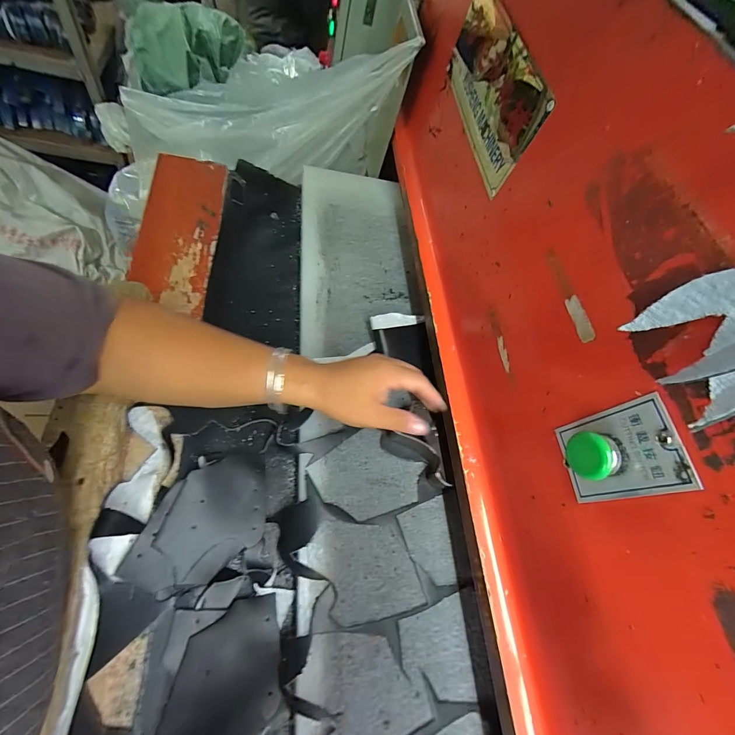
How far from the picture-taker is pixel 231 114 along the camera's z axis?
2.206ft

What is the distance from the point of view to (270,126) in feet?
2.022

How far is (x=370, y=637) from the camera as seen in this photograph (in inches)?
14.42

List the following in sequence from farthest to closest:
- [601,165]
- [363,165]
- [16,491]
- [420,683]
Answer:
[363,165]
[420,683]
[601,165]
[16,491]

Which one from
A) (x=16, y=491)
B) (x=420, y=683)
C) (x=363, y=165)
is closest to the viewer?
(x=16, y=491)

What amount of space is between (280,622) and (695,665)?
0.346 meters

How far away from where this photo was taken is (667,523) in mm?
217

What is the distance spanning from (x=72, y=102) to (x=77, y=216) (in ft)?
1.111

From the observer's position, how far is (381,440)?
1.512ft

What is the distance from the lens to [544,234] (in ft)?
1.060

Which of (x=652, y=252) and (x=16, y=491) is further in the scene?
(x=652, y=252)

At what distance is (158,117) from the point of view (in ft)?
2.301

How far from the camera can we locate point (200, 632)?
0.349 meters

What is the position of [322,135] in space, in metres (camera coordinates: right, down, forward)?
(-0.081, -0.415, 0.618)

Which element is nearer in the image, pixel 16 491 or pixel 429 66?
pixel 16 491

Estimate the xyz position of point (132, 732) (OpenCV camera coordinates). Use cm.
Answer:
(-20.5, 31.9, 30.2)

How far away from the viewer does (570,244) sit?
297mm

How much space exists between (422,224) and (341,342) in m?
0.234

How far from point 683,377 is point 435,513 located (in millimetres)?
318

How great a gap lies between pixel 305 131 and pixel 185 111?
0.285 meters

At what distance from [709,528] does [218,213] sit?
26.00 inches

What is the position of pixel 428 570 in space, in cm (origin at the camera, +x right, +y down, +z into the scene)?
(7.2, 23.9, 40.7)
